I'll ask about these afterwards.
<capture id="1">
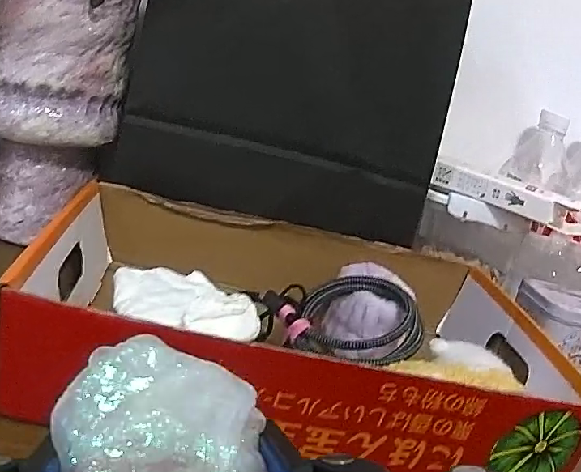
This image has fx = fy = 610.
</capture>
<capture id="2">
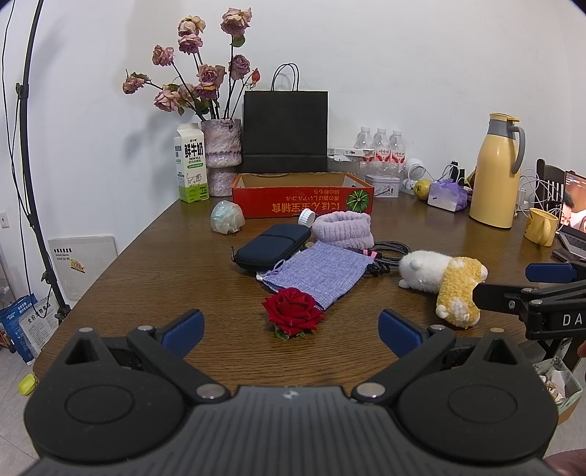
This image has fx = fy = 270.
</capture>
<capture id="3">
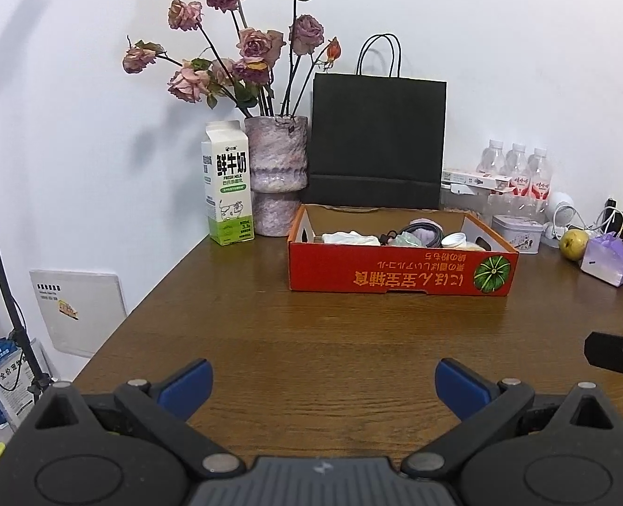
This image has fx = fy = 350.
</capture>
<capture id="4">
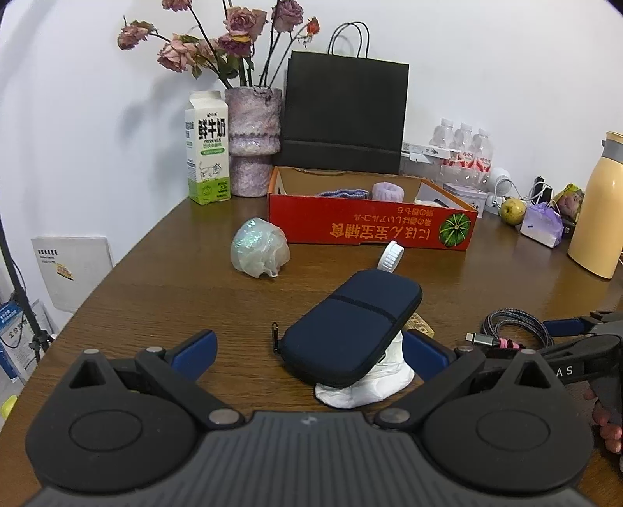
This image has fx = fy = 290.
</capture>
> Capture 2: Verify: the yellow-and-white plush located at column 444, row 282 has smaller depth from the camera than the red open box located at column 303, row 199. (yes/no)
yes
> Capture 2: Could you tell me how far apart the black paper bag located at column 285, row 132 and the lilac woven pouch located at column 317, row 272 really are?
approx. 55.1 cm
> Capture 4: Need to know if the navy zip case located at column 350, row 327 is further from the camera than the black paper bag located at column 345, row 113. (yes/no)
no
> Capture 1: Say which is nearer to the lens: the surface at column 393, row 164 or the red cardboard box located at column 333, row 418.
the red cardboard box located at column 333, row 418
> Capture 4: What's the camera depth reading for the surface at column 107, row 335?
approx. 21.7 cm
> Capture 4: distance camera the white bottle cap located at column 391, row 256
approx. 33.2 cm
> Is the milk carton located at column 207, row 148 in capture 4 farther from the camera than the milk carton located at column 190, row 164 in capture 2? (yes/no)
no
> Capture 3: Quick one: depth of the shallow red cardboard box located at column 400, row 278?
approx. 45.9 cm
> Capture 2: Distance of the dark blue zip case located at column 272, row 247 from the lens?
approx. 38.1 cm
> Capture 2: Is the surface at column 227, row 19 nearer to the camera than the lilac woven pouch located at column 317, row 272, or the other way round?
the lilac woven pouch located at column 317, row 272
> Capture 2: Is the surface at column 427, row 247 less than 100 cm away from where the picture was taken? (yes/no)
yes
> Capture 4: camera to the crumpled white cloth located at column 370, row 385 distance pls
approx. 18.6 cm
